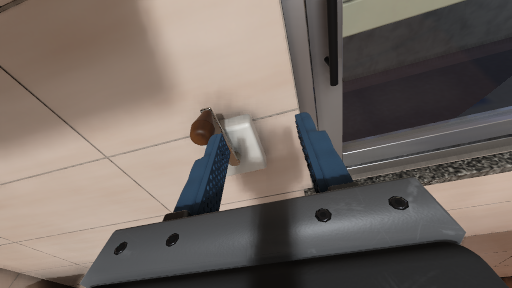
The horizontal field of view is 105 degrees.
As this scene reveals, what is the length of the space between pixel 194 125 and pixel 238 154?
108mm

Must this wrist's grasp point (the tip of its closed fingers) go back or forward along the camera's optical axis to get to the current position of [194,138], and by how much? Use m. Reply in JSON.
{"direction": "forward", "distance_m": 0.048}

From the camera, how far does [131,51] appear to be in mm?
231

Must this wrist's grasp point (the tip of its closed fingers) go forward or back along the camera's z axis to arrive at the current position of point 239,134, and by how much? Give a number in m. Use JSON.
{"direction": "forward", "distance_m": 0.126}

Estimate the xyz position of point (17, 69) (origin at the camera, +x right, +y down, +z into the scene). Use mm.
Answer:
(-289, -90, 242)

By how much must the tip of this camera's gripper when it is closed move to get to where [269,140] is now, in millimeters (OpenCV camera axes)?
(19, 1, 175)

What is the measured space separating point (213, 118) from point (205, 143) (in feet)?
0.148

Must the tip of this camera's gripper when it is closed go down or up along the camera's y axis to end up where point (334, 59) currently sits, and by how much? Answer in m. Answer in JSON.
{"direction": "up", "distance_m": 0.088}

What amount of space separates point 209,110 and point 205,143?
0.152 feet

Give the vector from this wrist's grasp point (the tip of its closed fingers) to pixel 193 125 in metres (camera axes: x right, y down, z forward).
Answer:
(-0.068, -0.012, 0.050)

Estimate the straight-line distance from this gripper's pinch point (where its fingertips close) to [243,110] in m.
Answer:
0.143

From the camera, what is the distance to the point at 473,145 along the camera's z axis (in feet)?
1.192

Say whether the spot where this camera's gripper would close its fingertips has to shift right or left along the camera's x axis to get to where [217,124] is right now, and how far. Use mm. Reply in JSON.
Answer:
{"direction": "left", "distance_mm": 51}

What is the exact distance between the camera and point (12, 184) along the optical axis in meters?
0.392

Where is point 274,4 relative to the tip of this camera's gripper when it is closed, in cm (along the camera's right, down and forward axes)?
(1.5, -13.5, 4.9)

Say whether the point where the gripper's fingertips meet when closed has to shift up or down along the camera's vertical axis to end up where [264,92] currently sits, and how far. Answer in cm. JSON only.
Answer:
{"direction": "up", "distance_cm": 6.3}

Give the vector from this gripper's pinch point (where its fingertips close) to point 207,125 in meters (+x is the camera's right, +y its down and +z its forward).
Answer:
(-0.053, -0.012, 0.050)

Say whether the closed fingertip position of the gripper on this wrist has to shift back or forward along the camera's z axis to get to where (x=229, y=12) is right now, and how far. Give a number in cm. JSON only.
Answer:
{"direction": "forward", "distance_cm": 5.3}

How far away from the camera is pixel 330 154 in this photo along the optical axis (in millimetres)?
98

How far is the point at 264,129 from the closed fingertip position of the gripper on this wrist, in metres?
0.160
